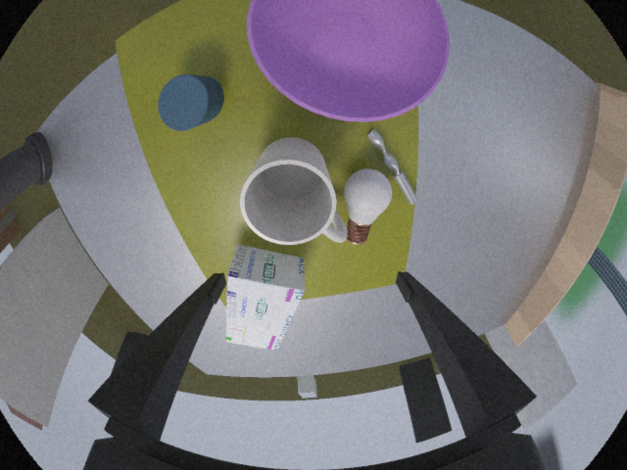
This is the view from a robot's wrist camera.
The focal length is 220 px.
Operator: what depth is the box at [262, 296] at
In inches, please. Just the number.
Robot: 9.7
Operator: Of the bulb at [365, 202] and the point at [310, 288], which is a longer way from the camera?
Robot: point at [310, 288]
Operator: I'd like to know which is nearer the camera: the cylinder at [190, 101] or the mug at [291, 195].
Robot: cylinder
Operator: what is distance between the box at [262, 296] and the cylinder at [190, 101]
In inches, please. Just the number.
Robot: 8.3
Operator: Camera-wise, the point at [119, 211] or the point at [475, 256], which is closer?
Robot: point at [119, 211]
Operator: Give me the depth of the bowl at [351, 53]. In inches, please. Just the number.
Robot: 5.8
